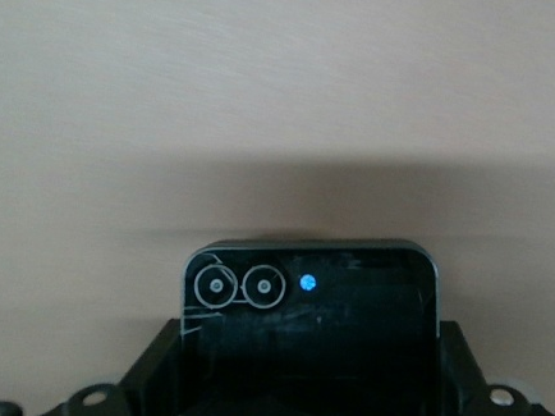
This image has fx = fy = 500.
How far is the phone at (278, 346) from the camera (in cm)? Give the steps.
Real span ≈ 6.9 cm
Opposite edges: (182, 346), (437, 346)
Apparent span = 437 − 182 = 255 px
Depth = focal length × real span ÷ apparent span = 500 × 6.9 ÷ 255 = 13.5 cm
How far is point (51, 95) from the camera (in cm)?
17.3
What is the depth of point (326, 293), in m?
0.133
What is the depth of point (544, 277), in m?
0.189
